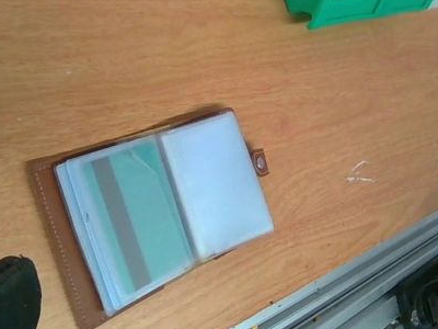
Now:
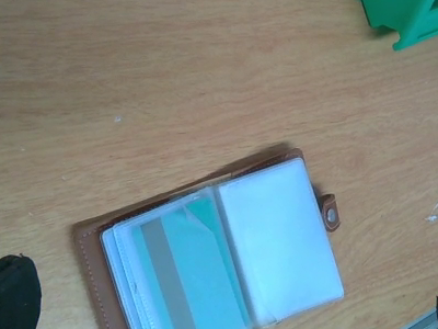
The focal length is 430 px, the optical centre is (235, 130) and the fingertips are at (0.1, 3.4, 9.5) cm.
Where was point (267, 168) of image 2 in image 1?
[203, 120]
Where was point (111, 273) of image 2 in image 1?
[64, 203]
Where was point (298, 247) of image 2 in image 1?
[232, 188]
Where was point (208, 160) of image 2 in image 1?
[150, 114]
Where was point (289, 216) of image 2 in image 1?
[224, 161]
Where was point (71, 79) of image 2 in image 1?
[26, 34]
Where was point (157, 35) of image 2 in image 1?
[102, 3]
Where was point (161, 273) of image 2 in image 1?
[111, 205]
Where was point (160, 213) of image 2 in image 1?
[108, 153]
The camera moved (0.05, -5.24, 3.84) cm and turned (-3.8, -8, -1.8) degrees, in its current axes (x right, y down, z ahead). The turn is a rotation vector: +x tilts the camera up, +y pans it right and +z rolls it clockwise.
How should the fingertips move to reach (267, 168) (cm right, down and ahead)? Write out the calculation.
Same point in image 1: (203, 120)
Lens distortion: small
Corrected for the turn = (203, 120) rotated by (3.8, 8, 1.8) degrees = (264, 91)
Disparity in y = 91 − 168 = -77 px
Pixels from centre = 91 − 130 = -39 px
Depth = (focal length × move down − pixels from centre × move ahead) / disparity = (430 × (-5.24) − (-39) × 3.84) / (-77) = (-2253.2 − (-149.76)) / (-77) = -2103.44 / (-77) = 27.3 cm
Right of the camera = (x − centre x) × depth / focal length = (267 − 235) × 27.3 / 430 = 2.0 cm
Down from the camera = (y − centre y) × depth / focal length = (168 − 130) × 27.3 / 430 = 2.4 cm
Offset = (right, down, depth) − fingertips = (2.0, 2.4, 27.3) − (0.1, 3.4, 9.5) = (1.9, -1.0, 17.8) cm
Between the fingers? no
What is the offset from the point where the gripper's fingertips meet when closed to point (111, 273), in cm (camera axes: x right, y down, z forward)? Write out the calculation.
Same point in image 1: (64, 203)
Lens distortion: small
Corrected for the turn = (64, 203) rotated by (3.8, 8, 1.8) degrees = (130, 167)
Disparity in y = 167 − 273 = -106 px
Pixels from centre = 167 − 130 = 37 px
Depth = (focal length × move down − pixels from centre × move ahead) / disparity = (430 × (-5.24) − 37 × 3.84) / (-106) = (-2253.2 − 142.08) / (-106) = -2395.28 / (-106) = 22.6 cm
Right of the camera = (x − centre x) × depth / focal length = (111 − 235) × 22.6 / 430 = -6.5 cm
Down from the camera = (y − centre y) × depth / focal length = (273 − 130) × 22.6 / 430 = 7.5 cm
Offset = (right, down, depth) − fingertips = (-6.5, 7.5, 22.6) − (0.1, 3.4, 9.5) = (-6.6, 4.1, 13.1) cm
Between the fingers? no
